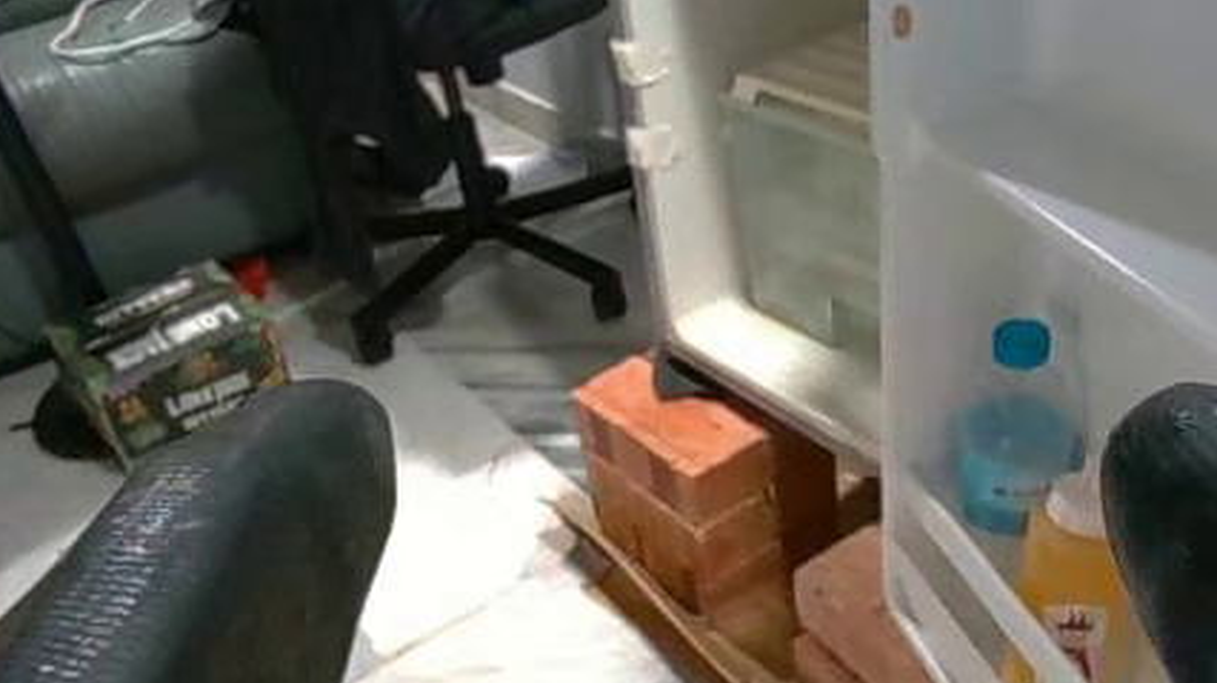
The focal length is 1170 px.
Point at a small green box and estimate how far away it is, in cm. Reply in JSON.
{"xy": [172, 355], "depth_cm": 135.5}
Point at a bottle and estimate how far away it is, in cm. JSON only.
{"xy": [1024, 427], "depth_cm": 59.8}
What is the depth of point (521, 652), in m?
1.099
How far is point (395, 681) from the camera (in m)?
1.091
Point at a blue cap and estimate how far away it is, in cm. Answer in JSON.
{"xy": [1024, 341], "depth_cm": 57.6}
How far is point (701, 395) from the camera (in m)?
1.070
